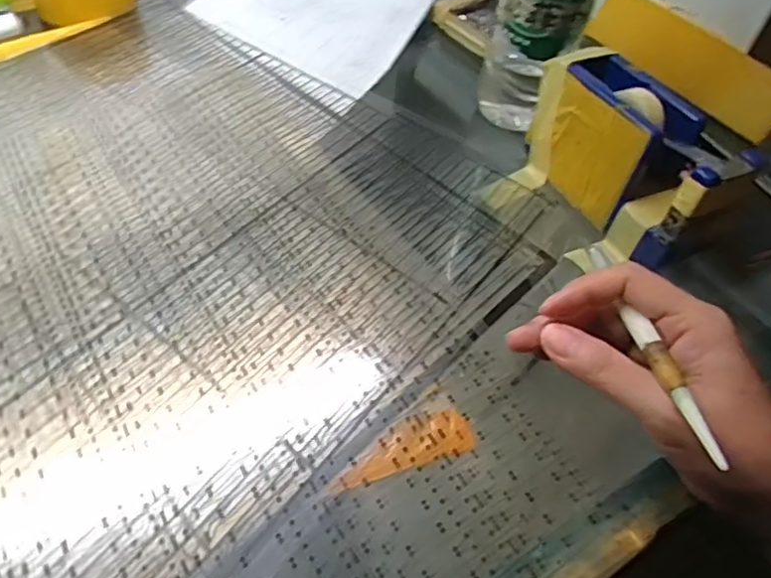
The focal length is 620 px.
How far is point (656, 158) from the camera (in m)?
0.36
